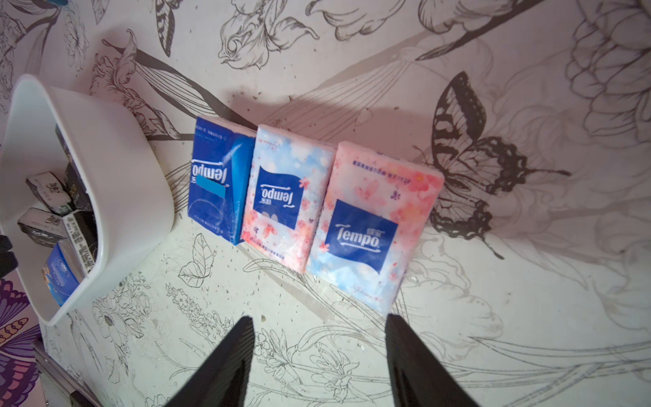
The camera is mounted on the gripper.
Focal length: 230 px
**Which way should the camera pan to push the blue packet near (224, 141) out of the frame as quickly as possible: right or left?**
Right

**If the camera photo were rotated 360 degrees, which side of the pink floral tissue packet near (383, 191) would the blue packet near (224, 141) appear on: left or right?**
Left

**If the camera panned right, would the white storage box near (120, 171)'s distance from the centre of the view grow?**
Yes

